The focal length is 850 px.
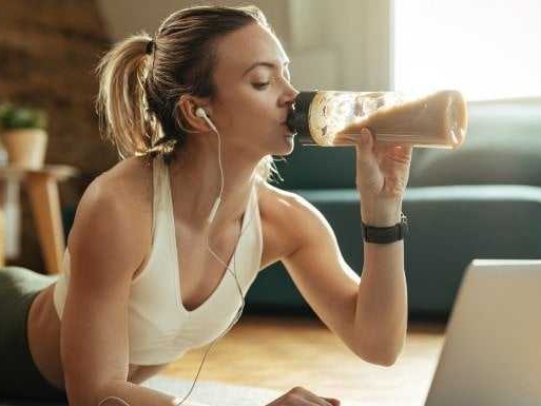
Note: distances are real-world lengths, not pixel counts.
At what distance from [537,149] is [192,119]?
226 cm

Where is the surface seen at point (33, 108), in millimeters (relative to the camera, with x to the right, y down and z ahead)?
(-1182, -473, 4302)

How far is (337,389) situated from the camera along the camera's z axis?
1.62 m

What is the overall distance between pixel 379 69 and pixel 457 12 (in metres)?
0.41

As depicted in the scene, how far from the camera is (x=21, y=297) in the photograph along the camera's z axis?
4.64 ft

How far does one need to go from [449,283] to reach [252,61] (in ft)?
5.61

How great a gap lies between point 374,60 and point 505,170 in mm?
817

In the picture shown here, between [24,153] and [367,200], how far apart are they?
8.80 feet

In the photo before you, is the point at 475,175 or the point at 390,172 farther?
the point at 475,175

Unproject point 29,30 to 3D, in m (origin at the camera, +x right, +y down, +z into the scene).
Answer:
(-1.20, -0.86, 4.29)

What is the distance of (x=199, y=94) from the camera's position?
1078 mm

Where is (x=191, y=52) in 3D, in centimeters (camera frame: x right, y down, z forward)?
(-10, -19, 108)

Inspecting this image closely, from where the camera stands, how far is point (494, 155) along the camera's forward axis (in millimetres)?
3094

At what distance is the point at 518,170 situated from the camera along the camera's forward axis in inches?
120

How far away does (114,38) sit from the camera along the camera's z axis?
4.57m

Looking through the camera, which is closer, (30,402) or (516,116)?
(30,402)

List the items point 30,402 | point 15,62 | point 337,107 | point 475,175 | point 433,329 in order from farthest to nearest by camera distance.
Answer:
point 15,62 → point 475,175 → point 433,329 → point 30,402 → point 337,107

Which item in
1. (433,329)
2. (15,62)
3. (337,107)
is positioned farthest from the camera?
(15,62)

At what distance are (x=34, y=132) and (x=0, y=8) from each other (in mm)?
990

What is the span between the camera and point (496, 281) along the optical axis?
0.89 m

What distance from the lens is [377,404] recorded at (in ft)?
4.71

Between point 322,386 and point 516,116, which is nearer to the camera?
point 322,386

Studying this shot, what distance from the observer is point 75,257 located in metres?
1.04
